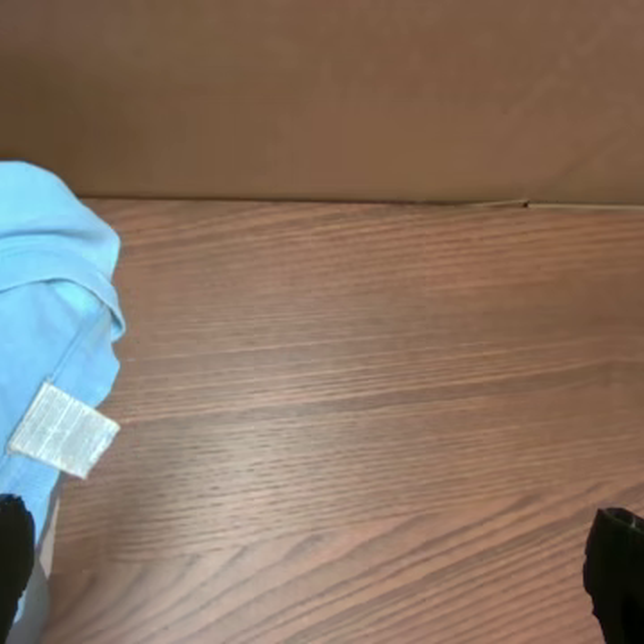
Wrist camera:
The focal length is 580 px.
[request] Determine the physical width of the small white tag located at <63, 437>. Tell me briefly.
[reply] 0.03 meters wide.
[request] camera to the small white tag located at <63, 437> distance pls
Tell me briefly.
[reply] 0.23 meters from the camera.
